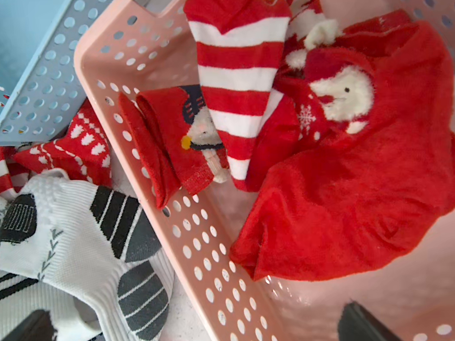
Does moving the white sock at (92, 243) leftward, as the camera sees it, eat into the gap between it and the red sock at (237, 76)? no
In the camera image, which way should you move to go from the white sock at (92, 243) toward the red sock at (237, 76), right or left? right
